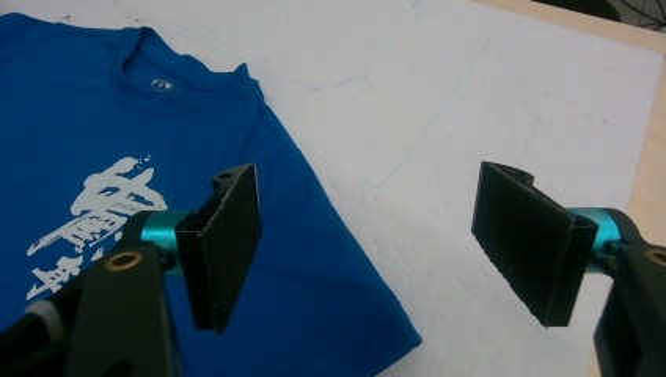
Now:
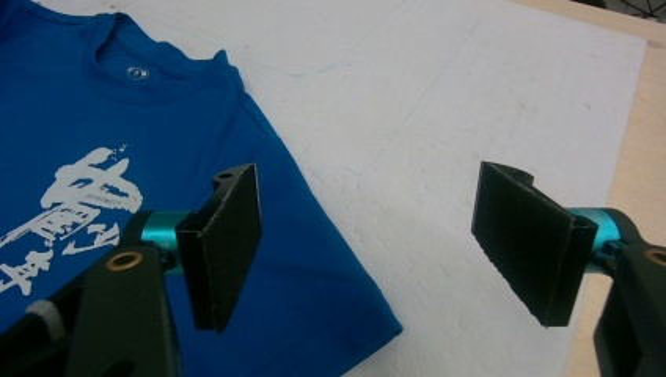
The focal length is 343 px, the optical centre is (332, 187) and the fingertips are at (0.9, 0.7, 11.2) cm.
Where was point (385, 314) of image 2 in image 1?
[404, 326]
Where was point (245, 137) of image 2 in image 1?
[266, 149]
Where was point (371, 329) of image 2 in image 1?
[390, 340]
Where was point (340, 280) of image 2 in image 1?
[358, 291]
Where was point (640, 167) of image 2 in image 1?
[658, 182]
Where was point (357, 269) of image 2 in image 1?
[376, 280]
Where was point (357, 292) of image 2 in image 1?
[376, 304]
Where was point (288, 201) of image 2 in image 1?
[308, 212]
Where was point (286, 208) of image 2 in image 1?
[306, 219]
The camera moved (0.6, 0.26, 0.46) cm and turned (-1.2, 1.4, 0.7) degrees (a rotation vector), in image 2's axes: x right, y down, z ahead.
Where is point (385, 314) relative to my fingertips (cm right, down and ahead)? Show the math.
Match in image 1: (404, 326)
Lens distortion: small, but there's too little parallax to triangulate reliably
Depth by eye ≈ 14.4 cm
Right of the camera = (x − centre x) × depth ÷ focal length = (385 − 332) × 14.4 ÷ 343 = 2.2 cm
Down from the camera = (y − centre y) × depth ÷ focal length = (314 − 187) × 14.4 ÷ 343 = 5.3 cm
Offset = (right, down, depth) − fingertips = (2.2, 5.3, 14.4) − (0.9, 0.7, 11.2) = (1.3, 4.6, 3.2) cm
Between the fingers? no
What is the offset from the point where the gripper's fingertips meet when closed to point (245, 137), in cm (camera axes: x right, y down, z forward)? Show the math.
Match in image 1: (266, 149)
Lens distortion: small
Without the rotation = (266, 149) rotated by (1.2, -1.4, -0.7) degrees = (257, 142)
Disparity in x = 257 − 245 = 12 px
Pixels from centre = 257 − 332 = -75 px
Depth = (focal length × move right − pixels from centre × move ahead) ÷ disparity = (343 × 0.6 − (-75) × 0.46) ÷ 12 = (205.8 − (-34.5)) ÷ 12 = 240.3 ÷ 12 = 20.0 cm
Right of the camera = (x − centre x) × depth ÷ focal length = (245 − 332) × 20.0 ÷ 343 = -5.1 cm
Down from the camera = (y − centre y) × depth ÷ focal length = (137 − 187) × 20.0 ÷ 343 = -2.9 cm
Offset = (right, down, depth) − fingertips = (-5.1, -2.9, 20.0) − (0.9, 0.7, 11.2) = (-6.0, -3.6, 8.8) cm
Between the fingers? no
